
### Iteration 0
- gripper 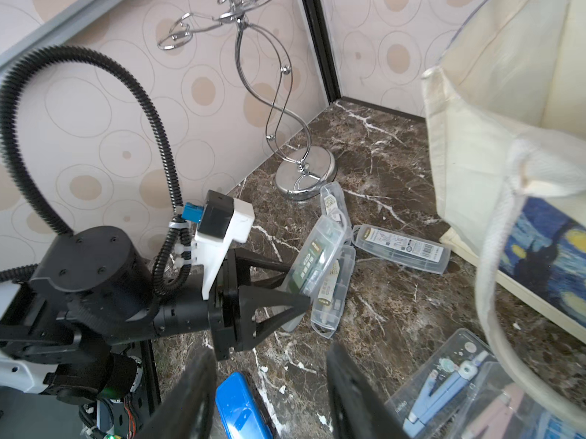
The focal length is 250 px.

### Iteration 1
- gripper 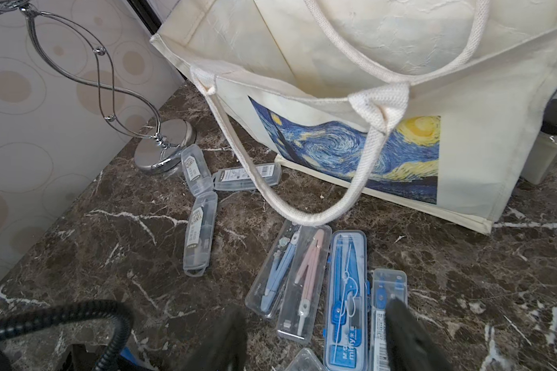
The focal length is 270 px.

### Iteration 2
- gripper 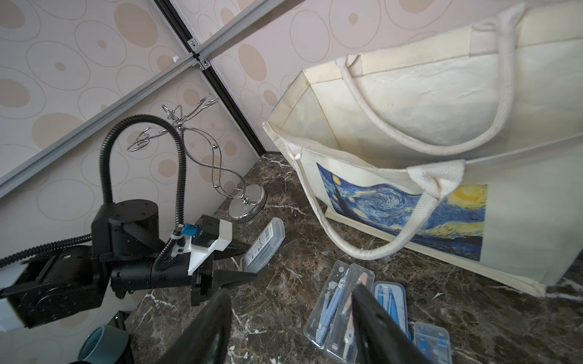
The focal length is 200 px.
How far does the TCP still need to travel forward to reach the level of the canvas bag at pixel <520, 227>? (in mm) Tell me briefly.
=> Still 101 millimeters.
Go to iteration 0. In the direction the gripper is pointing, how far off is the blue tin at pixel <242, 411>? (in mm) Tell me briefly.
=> The blue tin at pixel <242, 411>: 128 millimeters.
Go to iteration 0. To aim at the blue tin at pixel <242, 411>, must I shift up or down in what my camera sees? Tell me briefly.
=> That's a move down.
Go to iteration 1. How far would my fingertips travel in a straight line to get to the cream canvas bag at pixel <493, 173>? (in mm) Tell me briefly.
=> Looks like 230 millimeters.
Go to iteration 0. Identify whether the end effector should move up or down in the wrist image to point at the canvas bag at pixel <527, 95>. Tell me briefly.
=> Up, in its own frame.
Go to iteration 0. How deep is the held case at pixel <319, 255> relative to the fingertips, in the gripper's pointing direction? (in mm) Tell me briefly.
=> That'd be 150 millimeters.
